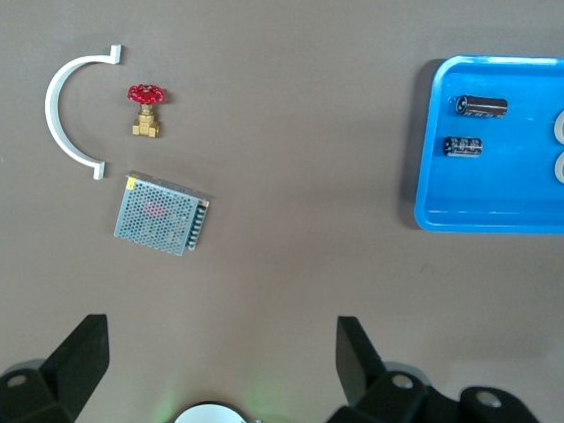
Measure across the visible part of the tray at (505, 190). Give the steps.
Real span ≈ 26.4 cm
Edges: (489, 56), (489, 232)
Apparent span = 232 - 56 = 176 px
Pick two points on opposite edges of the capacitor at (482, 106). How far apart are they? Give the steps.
Real span ≈ 7.0 cm
Edges: (456, 104), (507, 109)
Apparent span = sqrt((507 - 456)^2 + (109 - 104)^2) = 51 px
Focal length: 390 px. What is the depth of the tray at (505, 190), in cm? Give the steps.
Distance from the camera = focal length * real span / apparent span = 390 * 26.4 / 176 = 58.5 cm
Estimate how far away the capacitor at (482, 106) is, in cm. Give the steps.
Distance from the camera = focal length * real span / apparent span = 390 * 7.0 / 51 = 53.5 cm
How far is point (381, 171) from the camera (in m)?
0.611
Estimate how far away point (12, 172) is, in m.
0.605
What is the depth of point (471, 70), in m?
0.565
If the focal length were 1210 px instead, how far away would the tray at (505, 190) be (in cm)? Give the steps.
Distance from the camera = focal length * real span / apparent span = 1210 * 26.4 / 176 = 181.5 cm
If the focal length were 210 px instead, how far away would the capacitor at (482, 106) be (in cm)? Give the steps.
Distance from the camera = focal length * real span / apparent span = 210 * 7.0 / 51 = 28.8 cm
